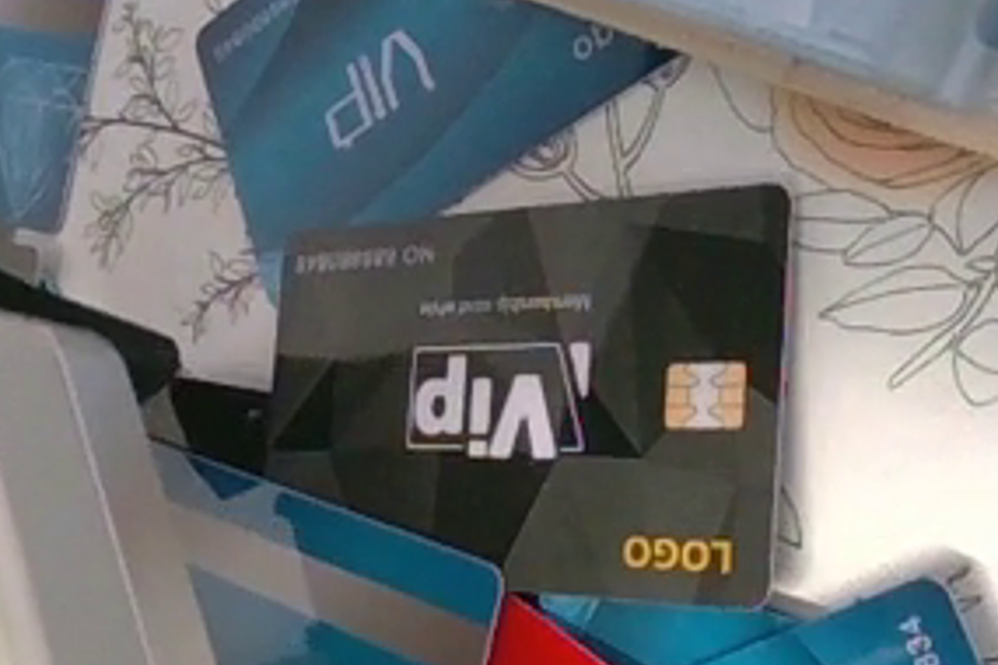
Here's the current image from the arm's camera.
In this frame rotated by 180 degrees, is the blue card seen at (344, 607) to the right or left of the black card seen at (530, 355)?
right
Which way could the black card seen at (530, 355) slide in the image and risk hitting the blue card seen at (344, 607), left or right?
left
